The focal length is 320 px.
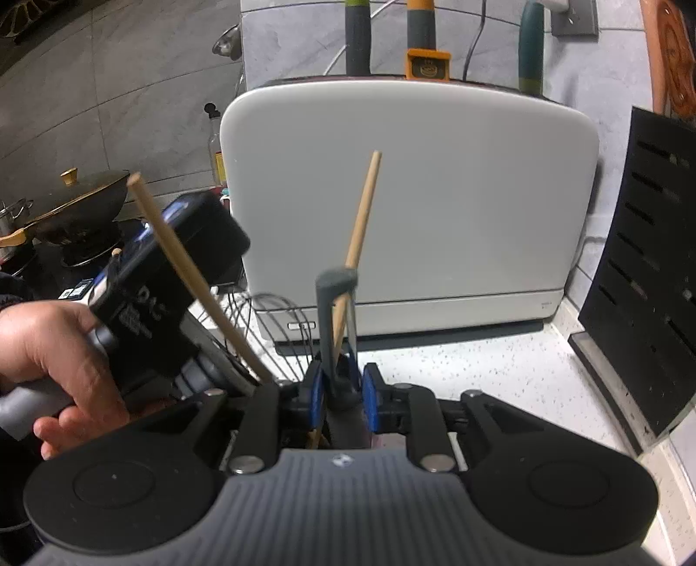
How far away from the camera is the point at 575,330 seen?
325mm

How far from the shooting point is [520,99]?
8.55 inches

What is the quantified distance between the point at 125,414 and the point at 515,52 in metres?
0.539

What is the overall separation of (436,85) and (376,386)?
236 mm

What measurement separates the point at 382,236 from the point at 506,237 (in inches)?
5.12

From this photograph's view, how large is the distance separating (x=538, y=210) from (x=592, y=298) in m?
0.105

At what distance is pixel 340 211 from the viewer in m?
0.274

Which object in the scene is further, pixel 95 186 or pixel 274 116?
pixel 95 186

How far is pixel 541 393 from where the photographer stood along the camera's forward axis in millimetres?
292

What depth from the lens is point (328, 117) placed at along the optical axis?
226 mm

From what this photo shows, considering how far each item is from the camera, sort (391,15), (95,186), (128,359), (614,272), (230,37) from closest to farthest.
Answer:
(128,359) → (614,272) → (391,15) → (230,37) → (95,186)

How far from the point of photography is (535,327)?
1.220ft

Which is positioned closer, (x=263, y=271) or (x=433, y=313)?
(x=263, y=271)

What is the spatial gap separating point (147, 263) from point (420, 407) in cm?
11.2

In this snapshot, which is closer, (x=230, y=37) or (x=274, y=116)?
(x=274, y=116)

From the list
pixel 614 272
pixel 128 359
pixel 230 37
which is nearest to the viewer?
pixel 128 359

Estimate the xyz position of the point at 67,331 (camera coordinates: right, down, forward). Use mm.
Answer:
(-129, 19, 110)

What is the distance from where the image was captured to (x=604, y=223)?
270mm

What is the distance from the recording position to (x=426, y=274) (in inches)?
12.50

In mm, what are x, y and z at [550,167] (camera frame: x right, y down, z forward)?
(201, -119, 251)

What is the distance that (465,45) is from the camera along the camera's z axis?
0.987ft

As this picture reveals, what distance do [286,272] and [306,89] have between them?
0.549 ft

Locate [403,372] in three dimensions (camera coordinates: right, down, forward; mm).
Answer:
(65, 87, 338)
